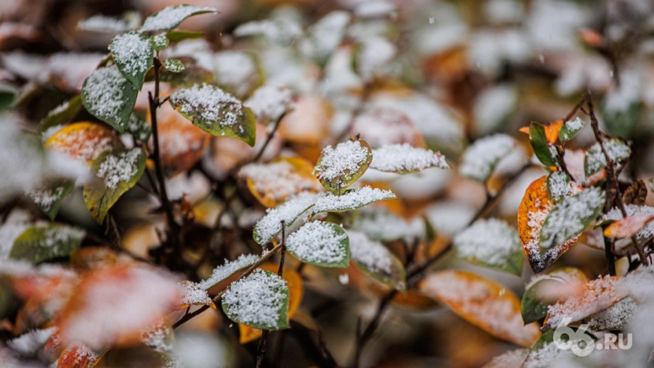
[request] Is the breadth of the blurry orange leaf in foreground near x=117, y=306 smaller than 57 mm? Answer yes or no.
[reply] yes
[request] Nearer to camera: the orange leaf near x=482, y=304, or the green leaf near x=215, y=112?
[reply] green leaf
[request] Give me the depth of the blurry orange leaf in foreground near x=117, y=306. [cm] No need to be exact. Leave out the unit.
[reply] 18
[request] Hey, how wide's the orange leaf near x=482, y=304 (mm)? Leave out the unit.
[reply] 21
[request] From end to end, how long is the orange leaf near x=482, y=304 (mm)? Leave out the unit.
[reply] 56
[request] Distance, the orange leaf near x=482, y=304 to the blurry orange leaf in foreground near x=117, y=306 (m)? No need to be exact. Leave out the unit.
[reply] 0.16
